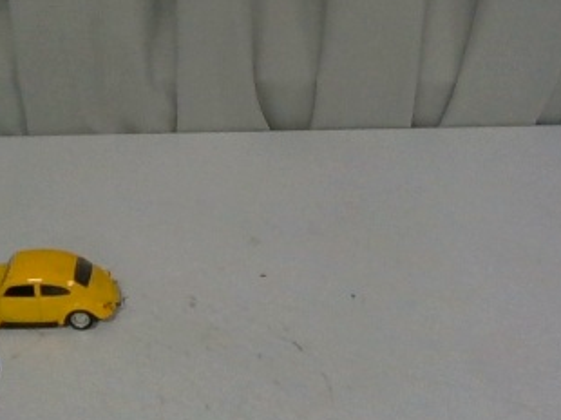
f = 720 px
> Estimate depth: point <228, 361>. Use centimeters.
45.7 cm from the camera.
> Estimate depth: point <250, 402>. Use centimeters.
43.1 cm from the camera.
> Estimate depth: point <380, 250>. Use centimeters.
57.9 cm from the camera.
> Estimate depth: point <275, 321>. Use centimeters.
49.2 cm from the camera.
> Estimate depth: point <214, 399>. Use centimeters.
43.2 cm from the camera.
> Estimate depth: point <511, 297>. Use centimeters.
53.6 cm from the camera.
